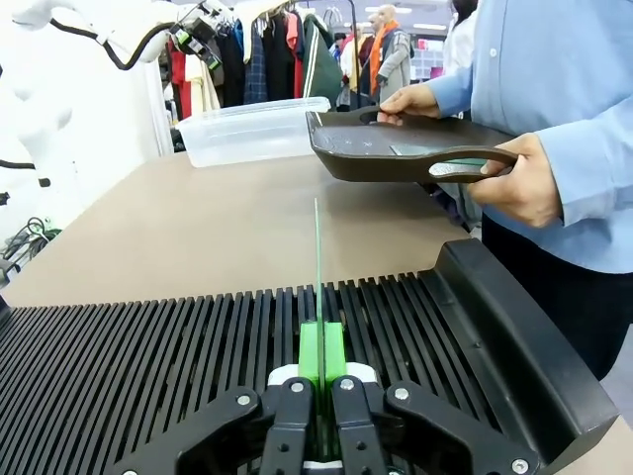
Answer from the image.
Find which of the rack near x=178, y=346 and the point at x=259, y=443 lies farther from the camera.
The rack near x=178, y=346.
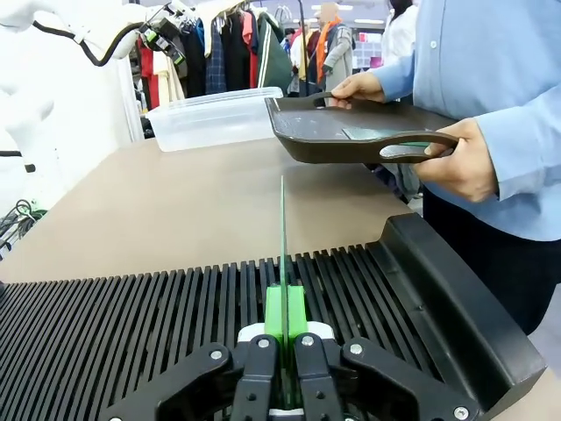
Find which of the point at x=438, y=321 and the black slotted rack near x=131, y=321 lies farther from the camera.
The black slotted rack near x=131, y=321.
